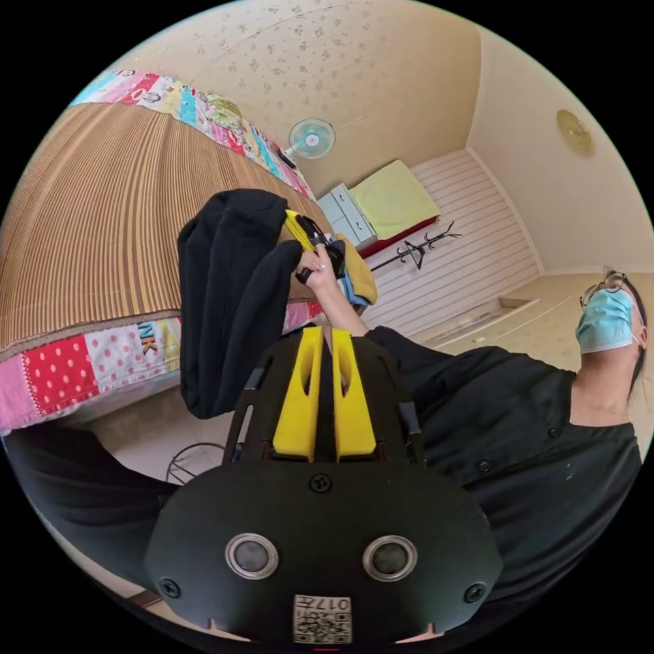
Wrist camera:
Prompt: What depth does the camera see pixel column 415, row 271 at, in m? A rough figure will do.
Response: 2.38 metres

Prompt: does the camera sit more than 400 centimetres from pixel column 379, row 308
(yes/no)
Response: no

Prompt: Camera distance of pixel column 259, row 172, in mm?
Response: 694 millimetres

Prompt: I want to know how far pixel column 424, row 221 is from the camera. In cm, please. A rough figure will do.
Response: 202 centimetres

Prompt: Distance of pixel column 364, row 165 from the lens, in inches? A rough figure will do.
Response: 75 inches

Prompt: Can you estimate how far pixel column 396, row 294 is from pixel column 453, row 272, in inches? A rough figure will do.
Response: 34 inches

